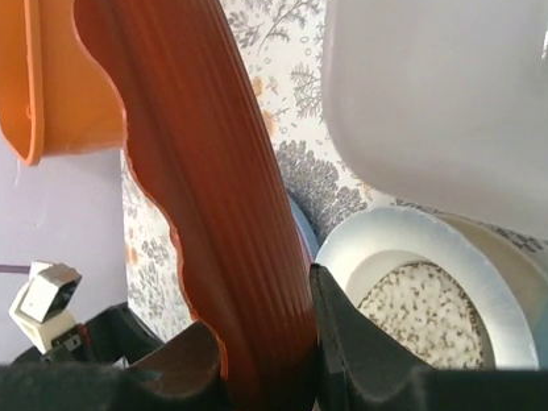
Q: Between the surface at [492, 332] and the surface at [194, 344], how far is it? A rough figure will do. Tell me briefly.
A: About 230 mm apart.
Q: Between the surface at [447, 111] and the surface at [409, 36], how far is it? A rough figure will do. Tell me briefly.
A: About 39 mm apart.
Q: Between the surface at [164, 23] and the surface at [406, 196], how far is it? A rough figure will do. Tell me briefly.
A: About 145 mm apart.
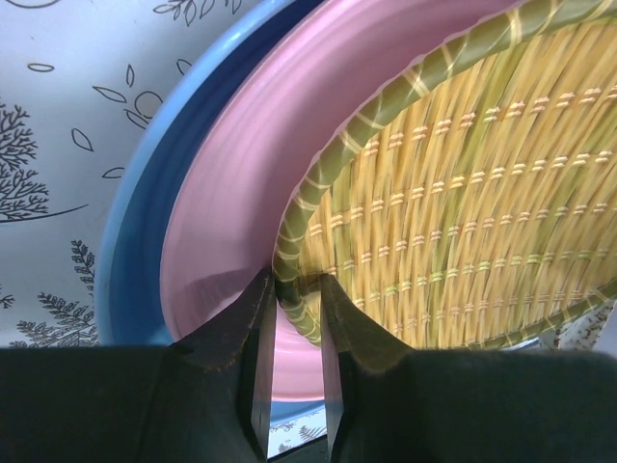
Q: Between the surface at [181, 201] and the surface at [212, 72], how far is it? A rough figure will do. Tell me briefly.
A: About 36 mm apart.
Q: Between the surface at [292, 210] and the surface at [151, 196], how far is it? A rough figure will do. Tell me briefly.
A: About 40 mm apart.
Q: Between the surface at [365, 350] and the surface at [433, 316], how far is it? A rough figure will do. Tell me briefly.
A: About 125 mm apart.
